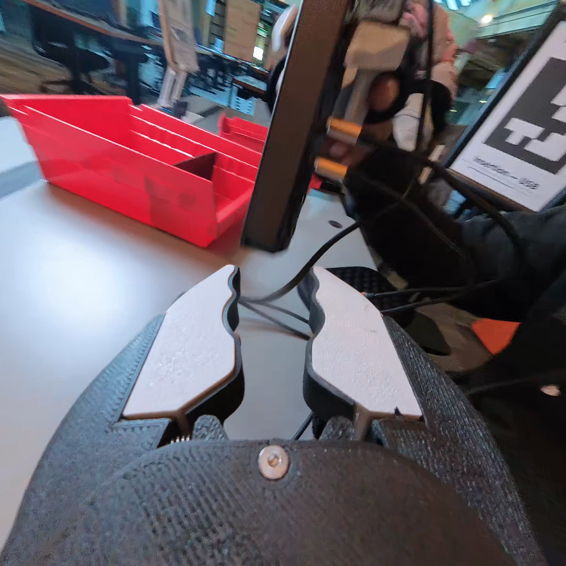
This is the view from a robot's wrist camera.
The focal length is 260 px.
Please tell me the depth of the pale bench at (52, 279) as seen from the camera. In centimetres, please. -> roughly 25.6 centimetres
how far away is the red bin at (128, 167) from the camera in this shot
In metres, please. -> roughly 0.316 metres
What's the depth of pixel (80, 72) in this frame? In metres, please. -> roughly 2.564 metres
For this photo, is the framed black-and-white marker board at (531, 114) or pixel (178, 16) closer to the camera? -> the framed black-and-white marker board at (531, 114)
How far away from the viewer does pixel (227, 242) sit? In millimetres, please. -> roughly 410 millimetres
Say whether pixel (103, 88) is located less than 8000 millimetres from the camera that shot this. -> yes
